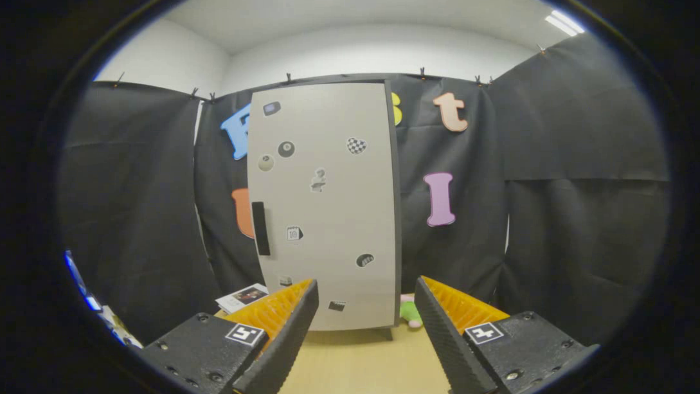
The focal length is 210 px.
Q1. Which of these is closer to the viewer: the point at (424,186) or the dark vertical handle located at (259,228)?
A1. the dark vertical handle located at (259,228)

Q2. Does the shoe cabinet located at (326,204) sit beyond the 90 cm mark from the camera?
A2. no

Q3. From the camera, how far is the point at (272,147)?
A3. about 44.7 cm

